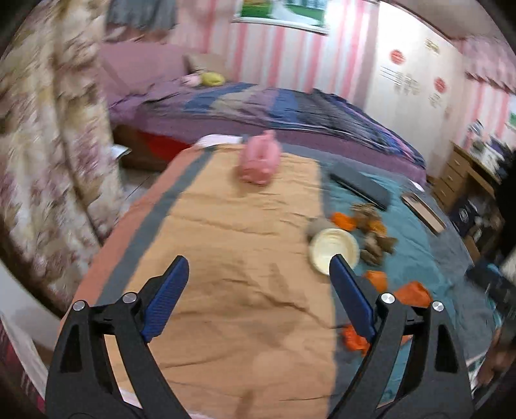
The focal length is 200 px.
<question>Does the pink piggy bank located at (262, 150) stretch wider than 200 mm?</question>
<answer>no</answer>
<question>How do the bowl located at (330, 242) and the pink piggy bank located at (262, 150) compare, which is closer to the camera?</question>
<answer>the bowl</answer>
